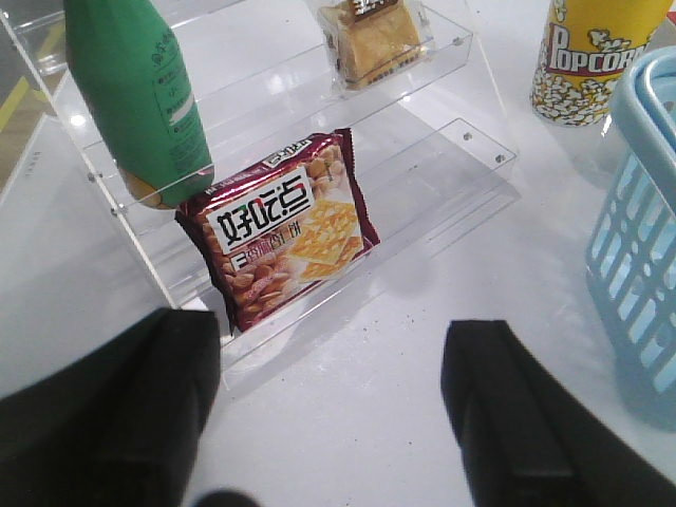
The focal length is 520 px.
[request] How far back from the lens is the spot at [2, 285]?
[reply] ~470 millimeters.
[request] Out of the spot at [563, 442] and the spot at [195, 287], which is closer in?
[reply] The spot at [563, 442].
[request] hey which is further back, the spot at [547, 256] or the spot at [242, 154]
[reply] The spot at [242, 154].
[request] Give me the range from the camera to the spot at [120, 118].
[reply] ~321 millimeters.
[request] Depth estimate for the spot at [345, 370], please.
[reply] ~407 millimeters.
